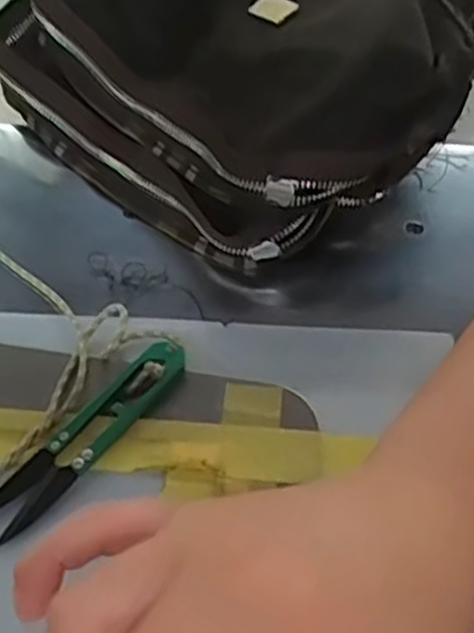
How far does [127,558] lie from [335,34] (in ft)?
0.941

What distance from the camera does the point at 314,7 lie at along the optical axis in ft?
1.342

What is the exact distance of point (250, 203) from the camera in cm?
35.7

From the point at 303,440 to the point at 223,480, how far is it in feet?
0.123

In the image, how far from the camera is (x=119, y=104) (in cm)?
42.1

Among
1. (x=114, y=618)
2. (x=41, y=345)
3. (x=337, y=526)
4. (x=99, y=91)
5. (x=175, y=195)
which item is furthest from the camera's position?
(x=99, y=91)

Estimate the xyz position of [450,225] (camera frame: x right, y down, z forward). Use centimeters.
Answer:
(11.3, -4.8, 39.4)

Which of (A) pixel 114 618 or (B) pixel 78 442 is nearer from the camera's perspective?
(A) pixel 114 618

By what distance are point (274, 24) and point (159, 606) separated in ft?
1.075

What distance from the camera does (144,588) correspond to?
0.179 m

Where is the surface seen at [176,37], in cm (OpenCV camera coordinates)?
(-3.5, -16.0, 43.1)

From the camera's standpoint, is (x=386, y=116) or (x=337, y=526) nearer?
(x=337, y=526)

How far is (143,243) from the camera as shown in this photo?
0.384 metres

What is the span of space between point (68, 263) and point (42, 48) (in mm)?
142

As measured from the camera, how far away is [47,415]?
1.021 feet

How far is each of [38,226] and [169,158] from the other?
0.078 meters

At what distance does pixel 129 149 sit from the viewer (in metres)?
0.406

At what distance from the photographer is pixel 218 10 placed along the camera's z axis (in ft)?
1.442

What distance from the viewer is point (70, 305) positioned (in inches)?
14.17

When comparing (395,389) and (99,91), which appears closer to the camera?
(395,389)

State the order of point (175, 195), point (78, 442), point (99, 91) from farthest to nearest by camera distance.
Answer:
point (99, 91) → point (175, 195) → point (78, 442)

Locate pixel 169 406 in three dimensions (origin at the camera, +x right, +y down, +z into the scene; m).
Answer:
(-0.029, 0.039, 0.320)

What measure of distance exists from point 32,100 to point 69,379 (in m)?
0.196
